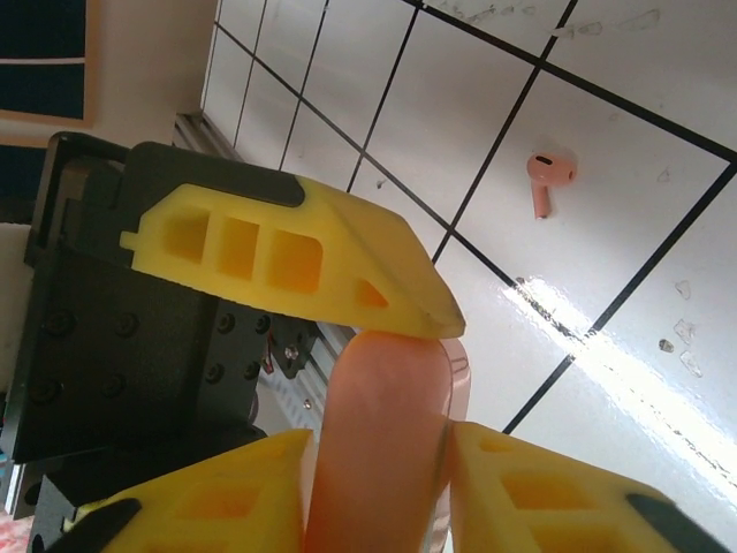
1. Depth estimate for the pink earbud @ <547, 175>, please. In mm, please. Format: JSON
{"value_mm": 216}
2. Distance from camera: which is greater, the point at <574, 32> or the point at <257, 139>? Format: JSON
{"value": "point at <257, 139>"}
3. Checking: how far is the point at <517, 16> from my camera right now? In mm, please. Format: JSON
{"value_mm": 231}
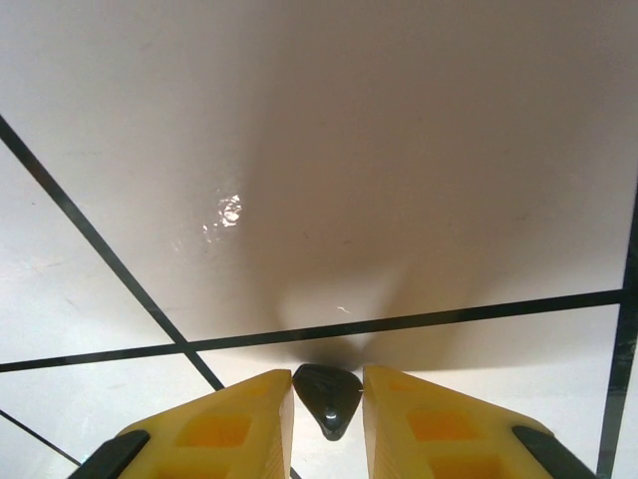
4. Depth estimate for the black earbud @ <327, 391>, please. In mm, please. Format: JSON
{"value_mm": 91}
5. Distance from camera: which is greater, the point at <312, 422> or the point at <435, 300>? Format: JSON
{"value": "point at <312, 422>"}
6. Checking: how far is the point at <309, 276> from my camera right now? In mm, please. Format: JSON
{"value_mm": 80}
